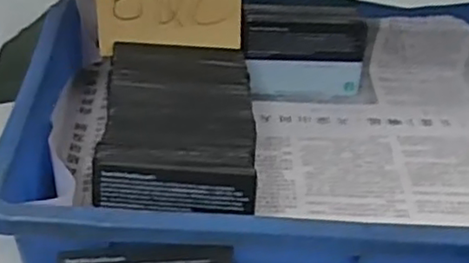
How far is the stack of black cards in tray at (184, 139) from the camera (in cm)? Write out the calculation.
Edge pixels: (174, 46), (174, 211)
Real span ≈ 10.0 cm
Span in the image = 211 - 46 = 165 px
Focal length ≈ 660 px
Distance = focal length · real span / span in the image = 660 · 10.0 / 165 = 40.0 cm
